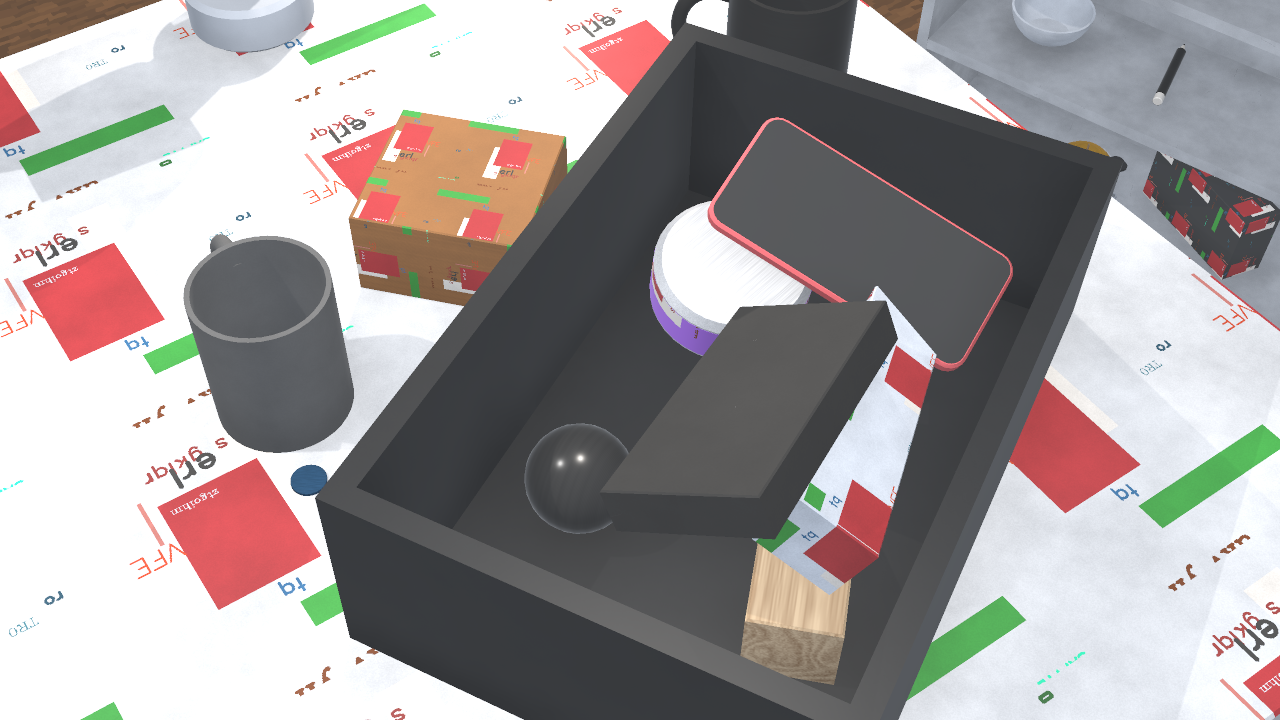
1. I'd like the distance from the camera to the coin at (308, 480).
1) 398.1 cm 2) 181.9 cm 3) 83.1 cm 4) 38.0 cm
3)
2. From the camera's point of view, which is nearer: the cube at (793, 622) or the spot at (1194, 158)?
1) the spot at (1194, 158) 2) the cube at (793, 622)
2)
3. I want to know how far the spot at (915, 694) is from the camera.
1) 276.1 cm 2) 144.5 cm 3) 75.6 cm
3)
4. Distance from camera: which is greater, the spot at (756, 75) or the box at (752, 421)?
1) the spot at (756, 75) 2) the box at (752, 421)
1)
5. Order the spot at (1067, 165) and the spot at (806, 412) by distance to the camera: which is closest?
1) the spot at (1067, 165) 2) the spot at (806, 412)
2)
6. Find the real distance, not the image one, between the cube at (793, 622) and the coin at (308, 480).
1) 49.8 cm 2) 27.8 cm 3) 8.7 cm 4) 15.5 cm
2)
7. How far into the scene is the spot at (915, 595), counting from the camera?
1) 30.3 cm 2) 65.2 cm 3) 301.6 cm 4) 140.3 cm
2)
